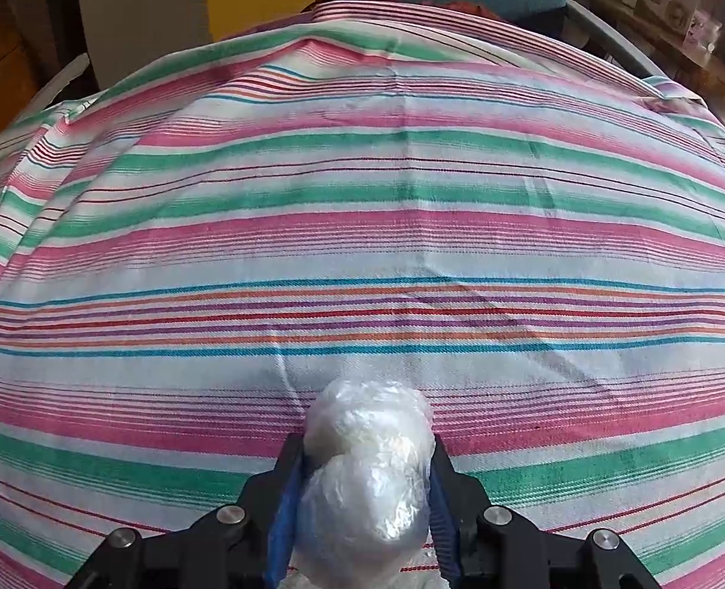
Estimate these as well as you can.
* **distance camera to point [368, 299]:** 14.8 cm
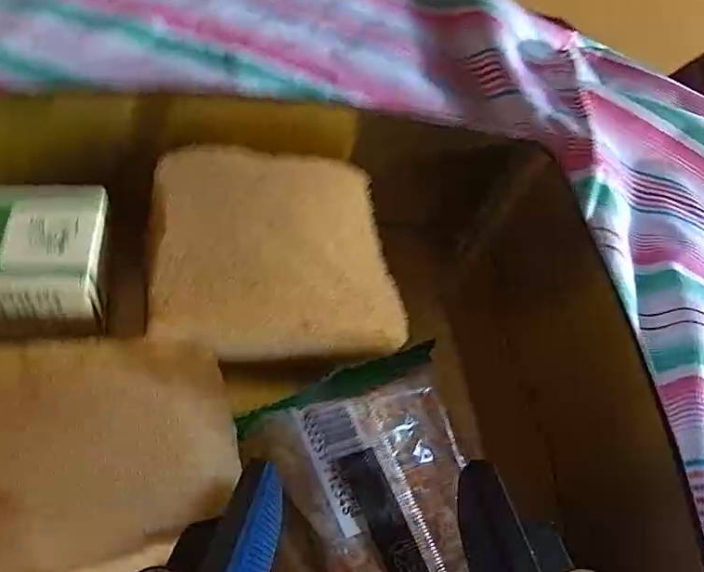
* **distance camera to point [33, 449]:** 10.0 cm
